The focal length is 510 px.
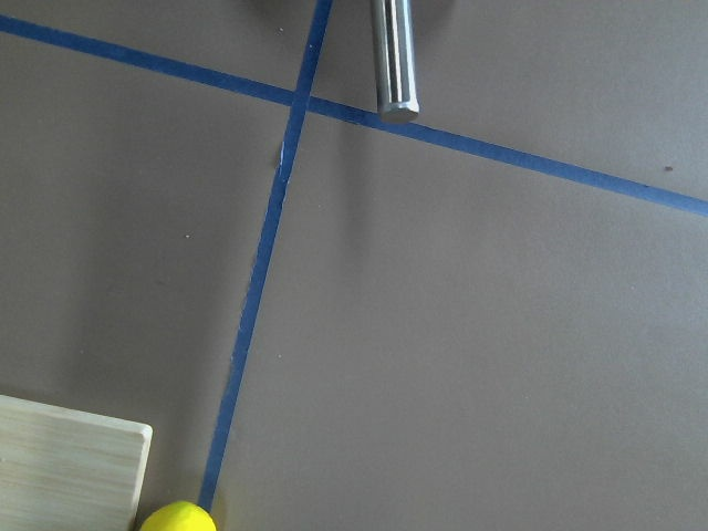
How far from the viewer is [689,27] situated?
352 mm

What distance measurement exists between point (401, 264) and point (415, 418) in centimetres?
10.9

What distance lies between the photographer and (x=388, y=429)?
0.358m

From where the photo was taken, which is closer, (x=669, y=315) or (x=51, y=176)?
(x=51, y=176)

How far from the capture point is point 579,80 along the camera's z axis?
34.9 centimetres

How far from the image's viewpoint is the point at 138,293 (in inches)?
13.39

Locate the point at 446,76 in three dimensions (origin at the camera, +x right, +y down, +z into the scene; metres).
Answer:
(0.061, -0.126, 0.344)

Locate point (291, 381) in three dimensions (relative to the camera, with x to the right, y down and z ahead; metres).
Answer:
(-0.044, 0.080, 0.351)

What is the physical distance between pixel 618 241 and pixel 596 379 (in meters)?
0.100

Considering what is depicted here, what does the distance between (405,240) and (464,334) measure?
7.8 centimetres

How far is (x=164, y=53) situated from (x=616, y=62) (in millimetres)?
304

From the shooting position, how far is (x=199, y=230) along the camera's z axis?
0.340 meters

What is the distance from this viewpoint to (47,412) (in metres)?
0.335

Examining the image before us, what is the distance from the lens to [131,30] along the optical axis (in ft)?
1.076

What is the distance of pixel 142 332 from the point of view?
1.122 feet

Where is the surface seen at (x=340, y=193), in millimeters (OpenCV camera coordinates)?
(-10, -48, 344)

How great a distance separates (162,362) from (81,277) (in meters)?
0.077

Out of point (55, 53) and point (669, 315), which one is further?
point (669, 315)

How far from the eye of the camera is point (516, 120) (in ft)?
1.143

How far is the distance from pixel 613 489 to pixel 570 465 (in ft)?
0.127

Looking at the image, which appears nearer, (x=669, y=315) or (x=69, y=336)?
(x=69, y=336)
